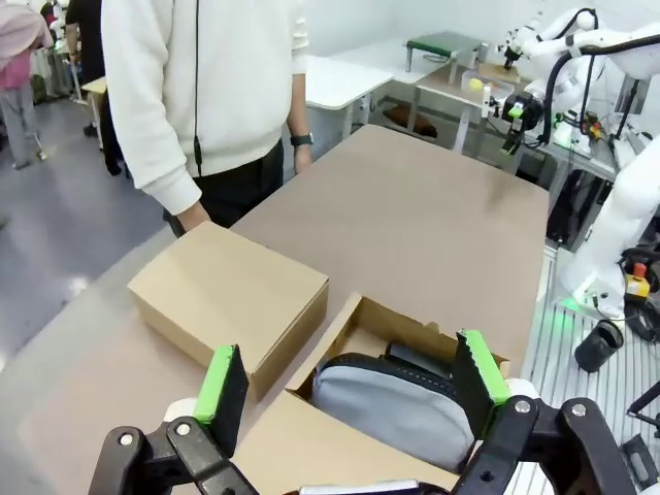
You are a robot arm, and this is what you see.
Could you estimate how far the point at x=489, y=448 is from the camera? Round it.
8 centimeters
Could you estimate how far the point at x=466, y=431 is from the camera? Round it.
36 centimeters
Could you estimate how far the point at x=484, y=398 is from the camera? Round it.
10 centimeters
Could you estimate how far the point at x=614, y=317 is from the camera? Round it.
75 centimeters
Could you estimate how far the point at x=196, y=342 is from the camera? Round it.
46 centimeters
Could you estimate how far the point at x=352, y=208 is from the camera? Round it.
80 centimeters
distance camera the point at x=402, y=140
Round it.
105 centimeters
